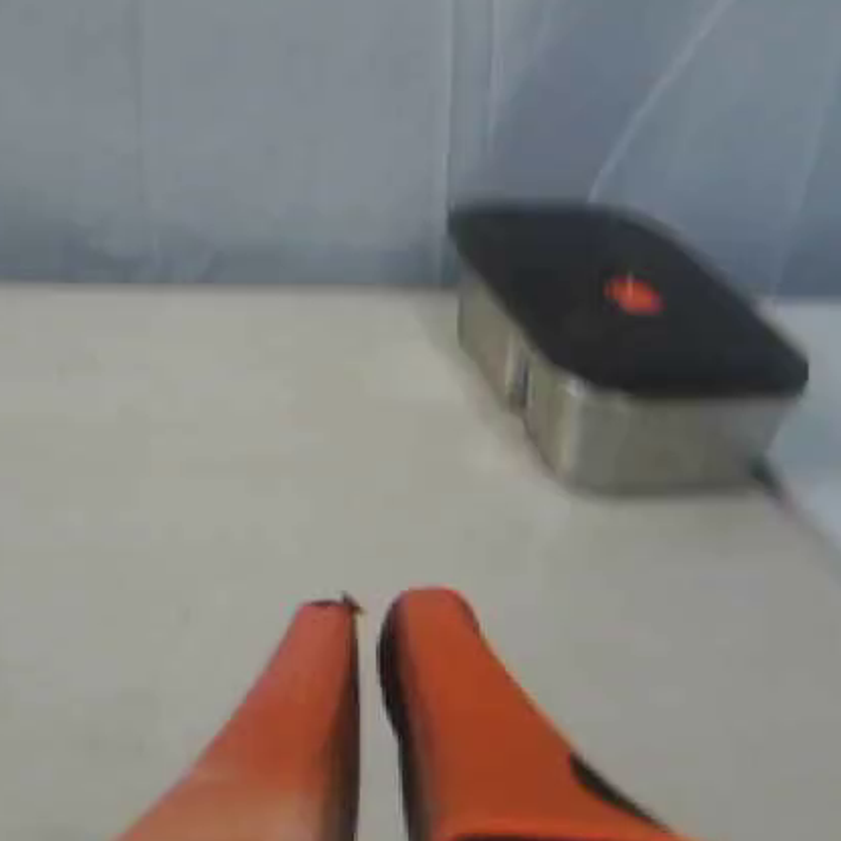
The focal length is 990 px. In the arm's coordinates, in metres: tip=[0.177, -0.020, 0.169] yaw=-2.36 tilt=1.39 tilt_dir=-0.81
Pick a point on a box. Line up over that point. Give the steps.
Box: at (623, 346)
Going straight down, the gripper lands: below the image
Gap right in the image ≈ 0.146 m
Gap up in the image ≈ 0.356 m
Image right, in the arm's axes = (cos(yaw), sin(yaw)) = (cos(-2.36), sin(-2.36)) = (-0.710, -0.704)
Image up, in the arm's axes = (-sin(yaw), cos(yaw)) = (0.704, -0.710)
Move = gap right * image right + gap up * image up = 0.146 * (-0.710, -0.704) + 0.356 * (0.704, -0.710) = (0.147, -0.356) m
New position = tip + move = (0.177, -0.020) + (0.147, -0.356) = (0.324, -0.376) m
Length of the move = sqrt(0.147^2 + (-0.356)^2) = 0.385 m
Lined up already (within 0.02 m)? 0.385 >= 0.02, so no
